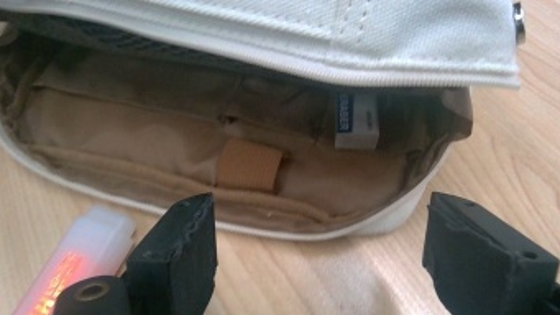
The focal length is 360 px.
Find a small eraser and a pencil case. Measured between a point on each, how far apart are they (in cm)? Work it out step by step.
Small eraser: at (357, 135), depth ≈ 15.2 cm
Pencil case: at (281, 104), depth ≈ 17.2 cm
Difference across the image ≈ 3.7 cm
Depth difference = 17.2 - 15.2 = 2.0 cm
Total distance = sqrt(difference across the image^2 + depth difference^2) = sqrt(3.7^2 + 2.0^2) = 4.2 cm
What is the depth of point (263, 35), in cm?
10.6
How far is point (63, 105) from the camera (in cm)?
18.7
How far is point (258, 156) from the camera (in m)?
0.15
